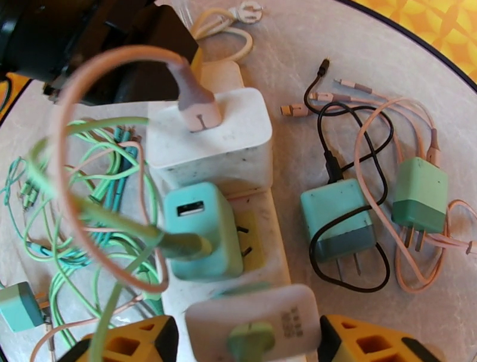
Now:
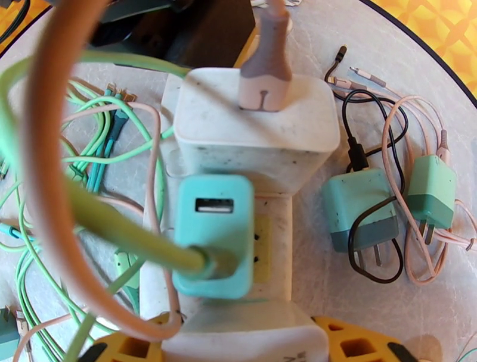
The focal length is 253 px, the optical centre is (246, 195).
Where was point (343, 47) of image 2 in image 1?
[325, 61]
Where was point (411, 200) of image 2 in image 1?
[395, 207]
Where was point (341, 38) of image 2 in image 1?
[326, 51]
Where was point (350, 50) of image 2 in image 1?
[335, 62]
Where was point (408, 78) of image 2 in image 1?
[399, 79]
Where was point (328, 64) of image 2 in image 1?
[310, 80]
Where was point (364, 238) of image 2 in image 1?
[335, 249]
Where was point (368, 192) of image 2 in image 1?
[339, 203]
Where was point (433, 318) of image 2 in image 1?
[433, 326]
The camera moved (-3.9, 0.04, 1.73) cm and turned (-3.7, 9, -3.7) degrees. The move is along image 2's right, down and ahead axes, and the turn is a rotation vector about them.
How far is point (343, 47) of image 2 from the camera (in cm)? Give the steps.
In image 1: (325, 61)
Lens distortion: too large to triangulate
Estimated depth ≈ 19.0 cm
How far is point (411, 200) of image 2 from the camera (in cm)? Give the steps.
In image 1: (395, 207)
Lens distortion: too large to triangulate
Estimated depth ≈ 14.9 cm
